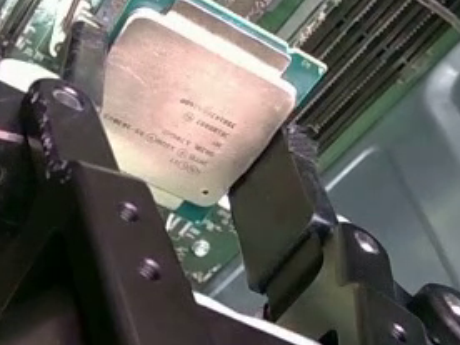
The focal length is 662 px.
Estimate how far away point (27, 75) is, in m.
0.126
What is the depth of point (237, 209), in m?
0.153
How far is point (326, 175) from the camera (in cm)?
27.2
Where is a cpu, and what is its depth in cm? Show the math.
Location: (202, 119)
Opposite edges: (107, 53), (267, 143)
Apparent size = √((267 - 107)² + (143 - 53)²) = 184 px
Actual size ≈ 4.2 cm
Depth = focal length · actual size / apparent size = 662 · 4.2 / 184 = 15.1 cm
